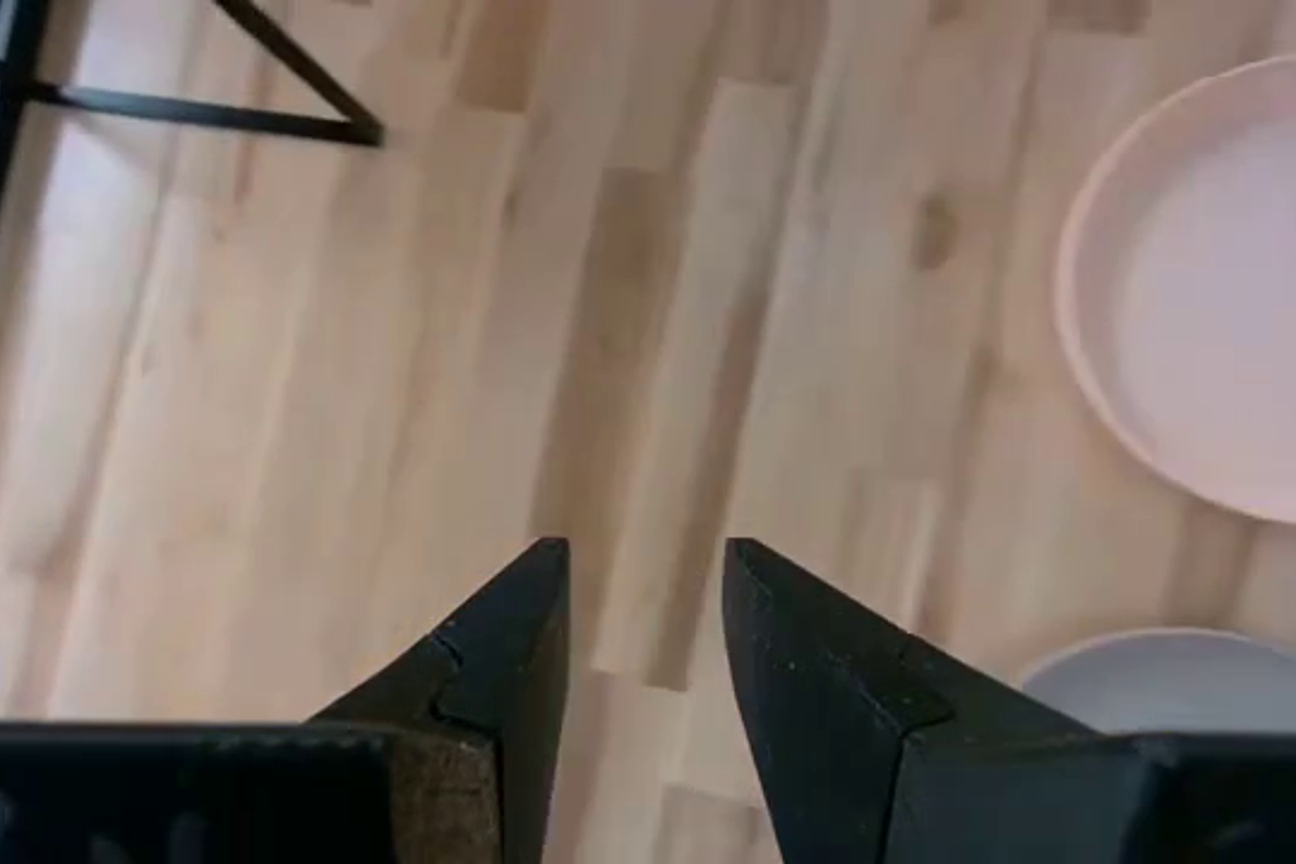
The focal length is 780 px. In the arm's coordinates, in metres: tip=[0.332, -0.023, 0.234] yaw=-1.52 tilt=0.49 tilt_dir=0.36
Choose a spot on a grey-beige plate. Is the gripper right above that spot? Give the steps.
Grey-beige plate: at (1170, 685)
Where the gripper would land: (700, 545)
Error right in the image ≈ 0.190 m
Error up in the image ≈ -0.057 m
Image right, in the arm's axes = (cos(yaw), sin(yaw)) = (cos(-1.52), sin(-1.52)) = (0.051, -0.999)
Image up, in the arm's axes = (-sin(yaw), cos(yaw)) = (0.999, 0.051)
Move = error right · image right + error up · image up = 0.190 · (0.051, -0.999) + (-0.057) · (0.999, 0.051) = (-0.047, -0.193) m
Goal = tip + move = (0.332, -0.023) + (-0.047, -0.193) = (0.285, -0.216) m
Length of the move = √((-0.047)² + (-0.193)²) = 0.199 m
Lined up (within 0.02 m)? 0.199 ≥ 0.02, so no
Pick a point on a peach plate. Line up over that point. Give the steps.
Peach plate: at (1230, 315)
Where the gripper would land: (700, 545)
Error right in the image ≈ 0.221 m
Error up in the image ≈ 0.095 m
Image right, in the arm's axes = (cos(yaw), sin(yaw)) = (cos(-1.52), sin(-1.52)) = (0.051, -0.999)
Image up, in the arm's axes = (-sin(yaw), cos(yaw)) = (0.999, 0.051)
Move = error right · image right + error up · image up = 0.221 · (0.051, -0.999) + 0.095 · (0.999, 0.051) = (0.106, -0.216) m
Goal = tip + move = (0.332, -0.023) + (0.106, -0.216) = (0.438, -0.239) m
Length of the move = √(0.106² + (-0.216)²) = 0.241 m
Lined up before the move (within 0.02 m)? 0.241 ≥ 0.02, so no
